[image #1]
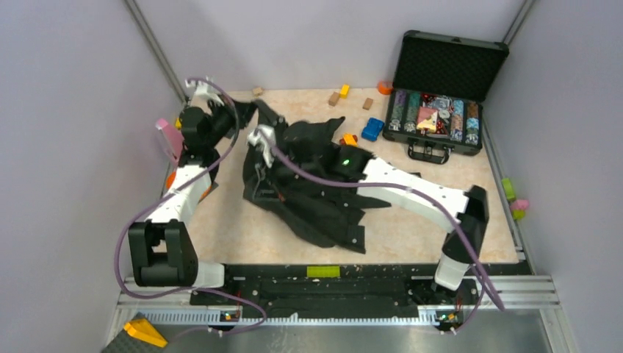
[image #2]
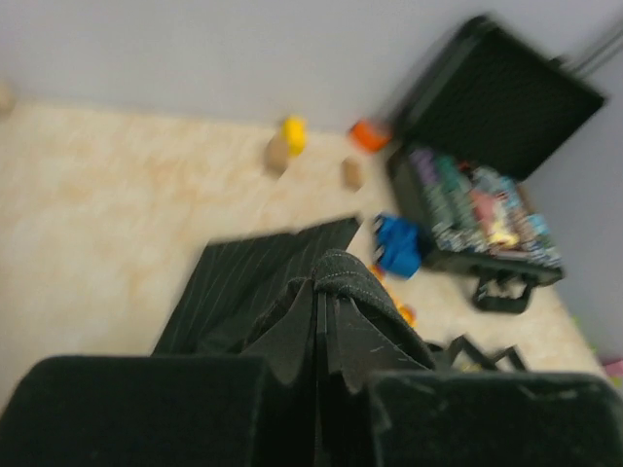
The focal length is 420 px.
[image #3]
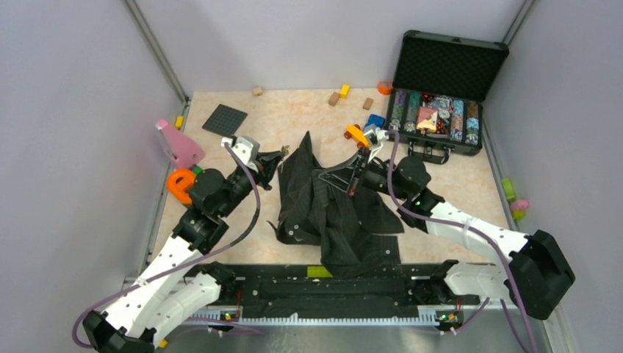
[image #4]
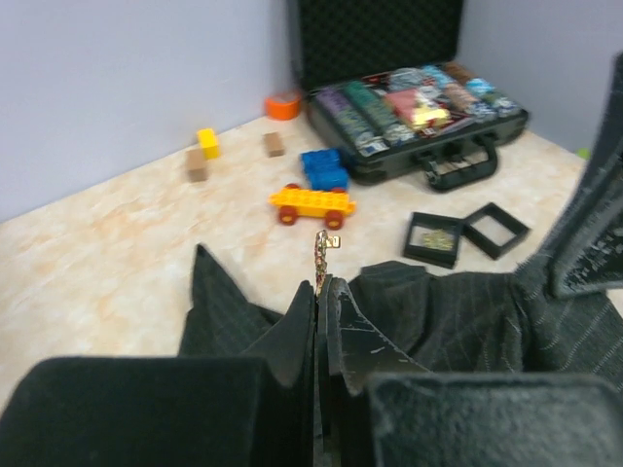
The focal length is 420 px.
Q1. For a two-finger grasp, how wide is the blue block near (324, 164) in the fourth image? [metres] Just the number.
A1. 0.059

